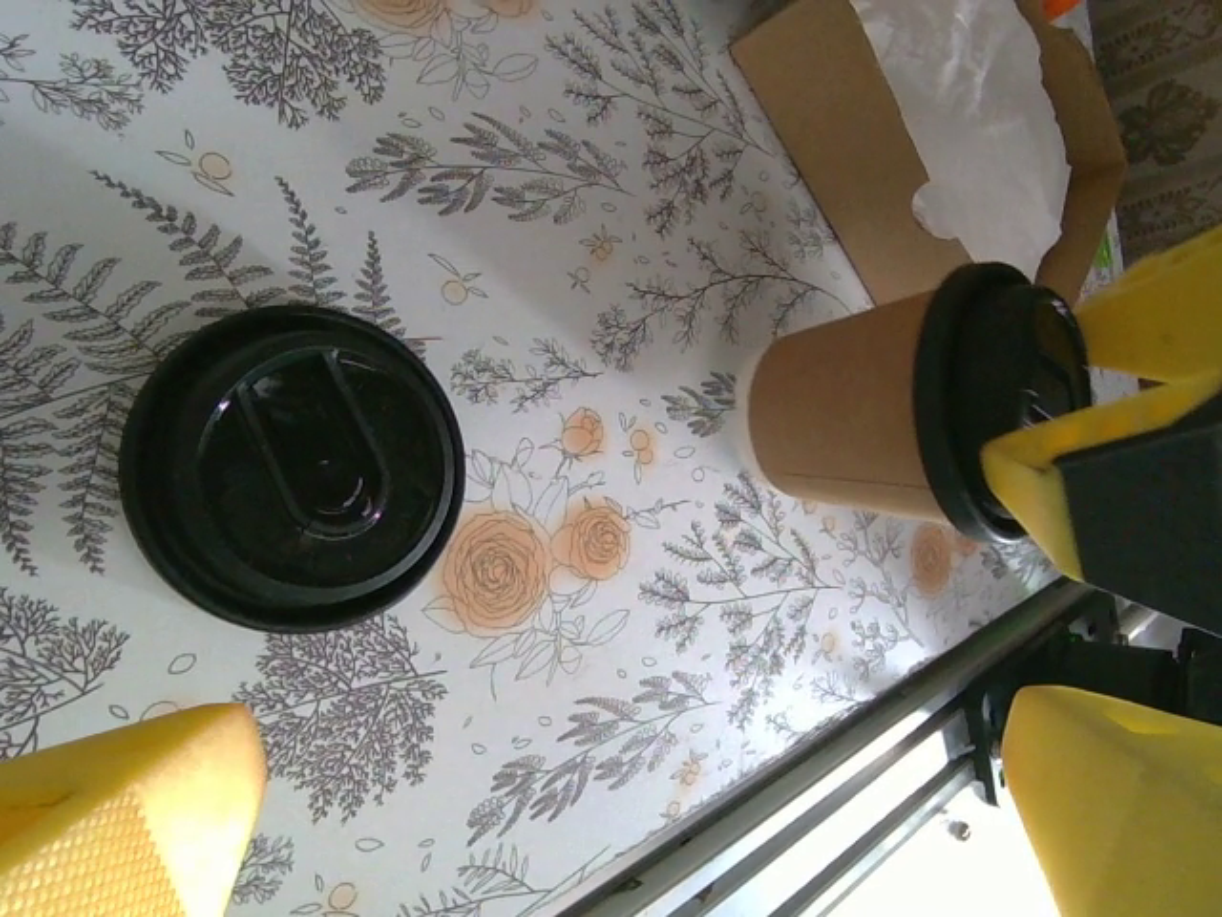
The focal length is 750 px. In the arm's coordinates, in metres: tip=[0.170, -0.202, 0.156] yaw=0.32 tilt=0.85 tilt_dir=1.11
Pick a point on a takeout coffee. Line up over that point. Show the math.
Takeout coffee: pixel (860, 417)
Spot straight below the gripper: (317, 638)
Error right in the image ≈ 0.147 m
Error up in the image ≈ 0.063 m
Image right, in the arm's axes = (cos(yaw), sin(yaw)) = (cos(0.32), sin(0.32)) = (0.949, 0.315)
Image up, in the arm's axes = (-sin(yaw), cos(yaw)) = (-0.315, 0.949)
Move = error right * image right + error up * image up = 0.147 * (0.949, 0.315) + 0.063 * (-0.315, 0.949) = (0.120, 0.106) m
Goal = tip + move = (0.170, -0.202) + (0.120, 0.106) = (0.290, -0.096) m
Distance to move = sqrt(0.120^2 + 0.106^2) = 0.160 m
Lined up before the move (within 0.02 m)? 0.160 >= 0.02, so no
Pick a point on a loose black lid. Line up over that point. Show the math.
Loose black lid: pixel (291, 469)
Spot straight below the gripper: (317, 638)
Error right in the image ≈ -0.011 m
Error up in the image ≈ 0.044 m
Image right, in the arm's axes = (cos(yaw), sin(yaw)) = (cos(0.32), sin(0.32)) = (0.949, 0.315)
Image up, in the arm's axes = (-sin(yaw), cos(yaw)) = (-0.315, 0.949)
Move = error right * image right + error up * image up = -0.011 * (0.949, 0.315) + 0.044 * (-0.315, 0.949) = (-0.024, 0.038) m
Goal = tip + move = (0.170, -0.202) + (-0.024, 0.038) = (0.146, -0.164) m
Distance to move = sqrt((-0.024)^2 + 0.038^2) = 0.045 m
Lined up before the move (within 0.02 m)? 0.045 >= 0.02, so no
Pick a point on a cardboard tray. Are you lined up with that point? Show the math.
Cardboard tray: pixel (841, 134)
Spot straight below the gripper: (317, 638)
Error right in the image ≈ 0.207 m
Error up in the image ≈ 0.200 m
Image right, in the arm's axes = (cos(yaw), sin(yaw)) = (cos(0.32), sin(0.32)) = (0.949, 0.315)
Image up, in the arm's axes = (-sin(yaw), cos(yaw)) = (-0.315, 0.949)
Move = error right * image right + error up * image up = 0.207 * (0.949, 0.315) + 0.200 * (-0.315, 0.949) = (0.133, 0.255) m
Goal = tip + move = (0.170, -0.202) + (0.133, 0.255) = (0.303, 0.053) m
Distance to move = sqrt(0.133^2 + 0.255^2) = 0.288 m
Lined up (within 0.02 m)? 0.288 >= 0.02, so no
